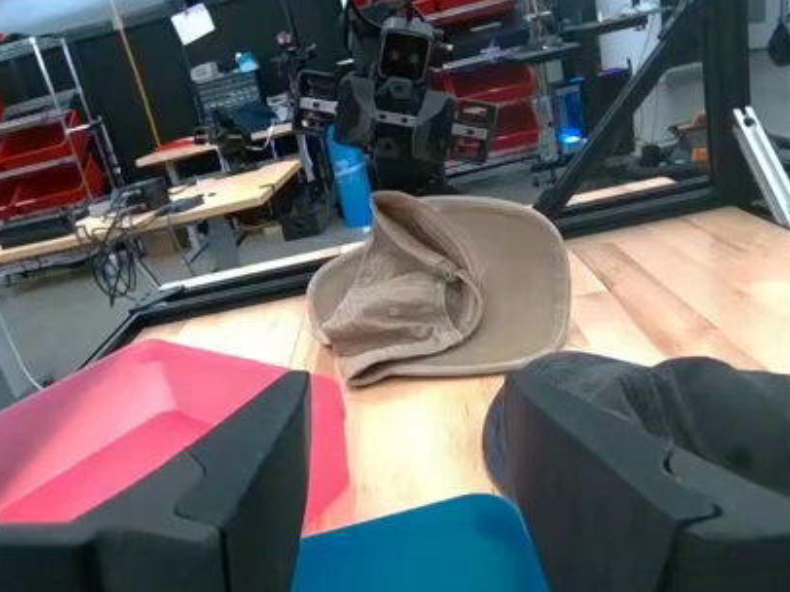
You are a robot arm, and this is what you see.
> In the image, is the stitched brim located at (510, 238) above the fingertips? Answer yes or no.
Yes.
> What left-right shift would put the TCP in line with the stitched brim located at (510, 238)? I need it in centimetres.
Looks like 12.0 cm right.
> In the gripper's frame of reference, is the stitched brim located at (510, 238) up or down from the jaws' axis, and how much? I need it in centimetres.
You'd move 8.2 cm down.
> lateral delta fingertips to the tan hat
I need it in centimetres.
Probably 6.2 cm right.
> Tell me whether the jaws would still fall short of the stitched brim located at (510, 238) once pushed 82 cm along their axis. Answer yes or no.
No.
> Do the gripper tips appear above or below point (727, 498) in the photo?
In the photo, the gripper tips are above point (727, 498).
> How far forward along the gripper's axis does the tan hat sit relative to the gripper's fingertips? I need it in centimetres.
Roughly 40.7 cm.
